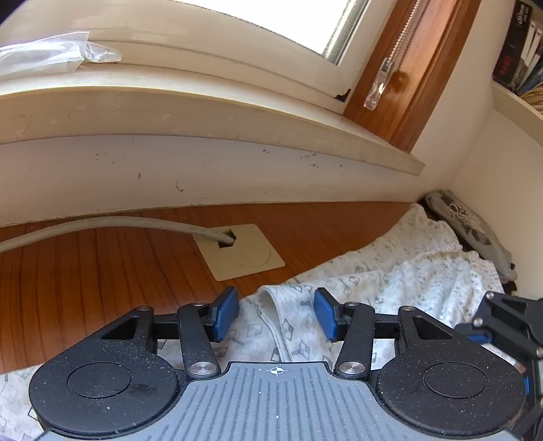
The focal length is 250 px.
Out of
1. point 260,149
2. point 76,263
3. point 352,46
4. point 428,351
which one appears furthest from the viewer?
point 352,46

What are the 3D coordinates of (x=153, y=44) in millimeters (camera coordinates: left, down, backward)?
(121, -182, -174)

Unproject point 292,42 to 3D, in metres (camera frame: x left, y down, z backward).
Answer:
(-0.018, -0.237, -0.252)

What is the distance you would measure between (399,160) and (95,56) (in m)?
0.37

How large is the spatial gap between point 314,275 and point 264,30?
0.893 ft

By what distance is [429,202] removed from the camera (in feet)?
1.93

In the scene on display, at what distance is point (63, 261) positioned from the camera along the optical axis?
0.13 m

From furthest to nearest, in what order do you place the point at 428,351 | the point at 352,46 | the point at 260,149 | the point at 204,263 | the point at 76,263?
1. the point at 352,46
2. the point at 260,149
3. the point at 204,263
4. the point at 76,263
5. the point at 428,351

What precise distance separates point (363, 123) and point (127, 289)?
0.38 meters

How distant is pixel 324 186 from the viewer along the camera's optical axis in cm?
32.6

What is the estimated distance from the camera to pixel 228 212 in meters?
0.24

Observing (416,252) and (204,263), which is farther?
(416,252)

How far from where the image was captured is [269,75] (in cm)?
27.2

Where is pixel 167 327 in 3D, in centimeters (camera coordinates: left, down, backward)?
(4.3, 3.7, -8.6)

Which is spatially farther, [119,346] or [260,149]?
[260,149]

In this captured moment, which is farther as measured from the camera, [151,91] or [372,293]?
[372,293]

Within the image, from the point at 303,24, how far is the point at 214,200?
0.893 feet

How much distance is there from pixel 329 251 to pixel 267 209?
3.13 inches

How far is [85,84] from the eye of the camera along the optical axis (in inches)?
3.38

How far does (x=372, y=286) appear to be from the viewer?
0.702 ft

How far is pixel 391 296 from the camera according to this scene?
0.696 feet

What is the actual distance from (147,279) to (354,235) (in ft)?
0.79

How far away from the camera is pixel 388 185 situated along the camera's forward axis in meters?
0.43
